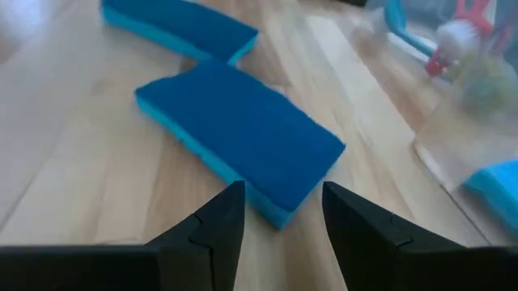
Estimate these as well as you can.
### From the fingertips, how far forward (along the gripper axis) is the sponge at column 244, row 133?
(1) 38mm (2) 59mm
(1) 38mm

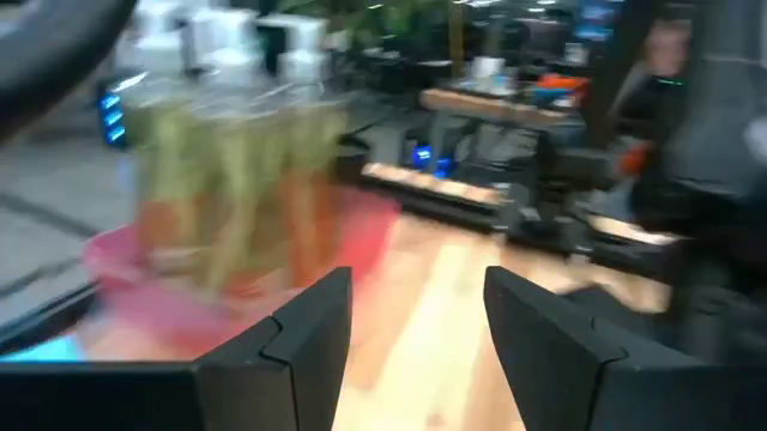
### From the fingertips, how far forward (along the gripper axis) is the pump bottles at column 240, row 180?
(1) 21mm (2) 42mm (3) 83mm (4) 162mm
(4) 162mm

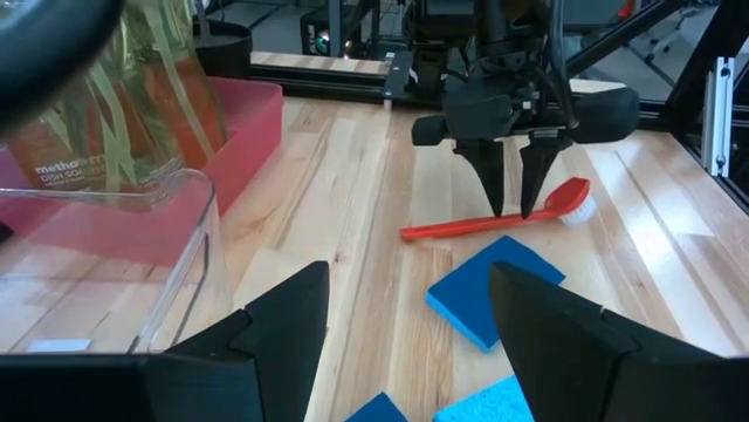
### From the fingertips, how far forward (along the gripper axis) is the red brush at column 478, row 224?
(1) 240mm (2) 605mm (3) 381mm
(1) 240mm

